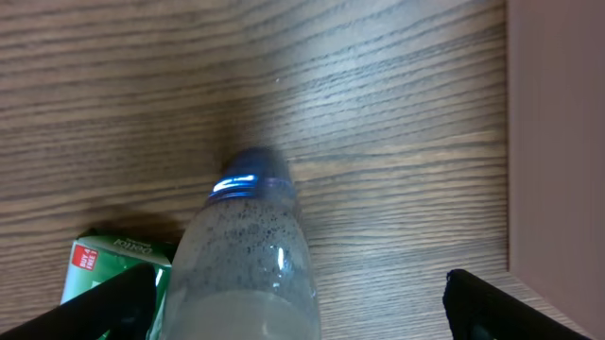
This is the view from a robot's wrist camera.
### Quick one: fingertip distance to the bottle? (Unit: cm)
1.9 cm.

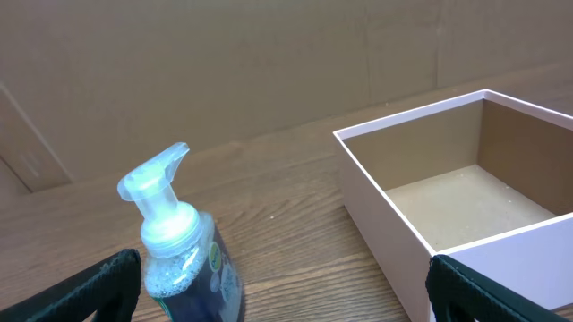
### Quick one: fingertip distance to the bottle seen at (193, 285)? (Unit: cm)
13.5 cm.

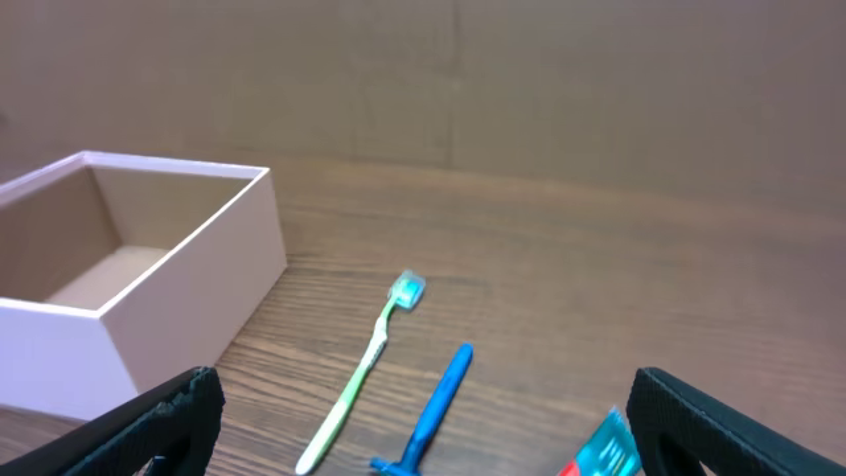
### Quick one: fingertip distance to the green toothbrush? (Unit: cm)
29.0 cm.

